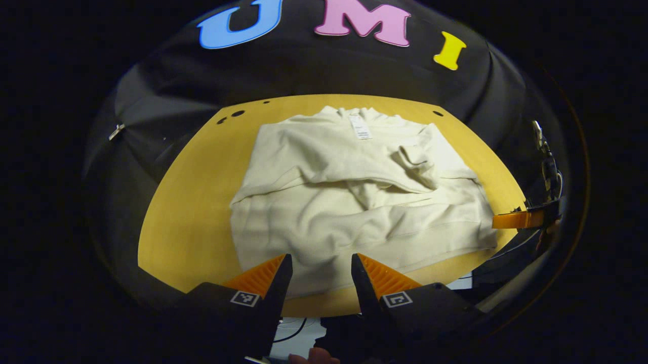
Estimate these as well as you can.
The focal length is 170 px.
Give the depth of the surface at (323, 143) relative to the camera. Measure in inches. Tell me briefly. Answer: Seen from the camera, the surface at (323, 143) lies at a depth of 11.9in.
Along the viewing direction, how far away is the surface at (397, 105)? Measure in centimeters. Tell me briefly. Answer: Relative to the camera, the surface at (397, 105) sits at a depth of 55.0cm.
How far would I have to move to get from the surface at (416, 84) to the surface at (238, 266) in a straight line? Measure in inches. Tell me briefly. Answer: The segment joining the surface at (416, 84) and the surface at (238, 266) has a length of 34.9in.
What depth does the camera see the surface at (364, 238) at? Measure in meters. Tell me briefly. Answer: The estimated depth of the surface at (364, 238) from the camera is 0.193m.
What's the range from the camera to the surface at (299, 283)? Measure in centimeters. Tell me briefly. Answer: Seen from the camera, the surface at (299, 283) lies at a depth of 15.9cm.
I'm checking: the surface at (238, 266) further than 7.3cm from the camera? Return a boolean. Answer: true
